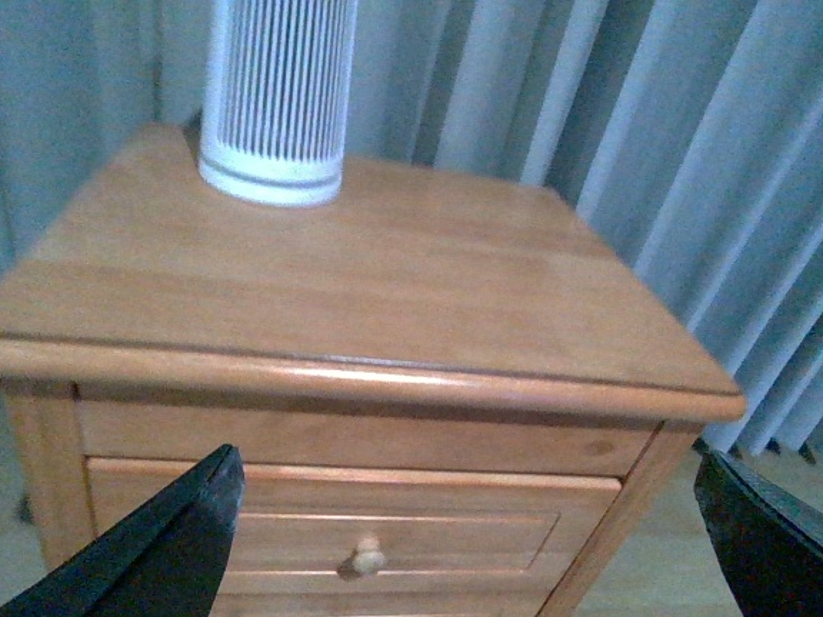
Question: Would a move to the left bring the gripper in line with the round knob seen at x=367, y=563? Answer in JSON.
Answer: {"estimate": true}

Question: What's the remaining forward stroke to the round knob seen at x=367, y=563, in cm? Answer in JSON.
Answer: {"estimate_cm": 21}

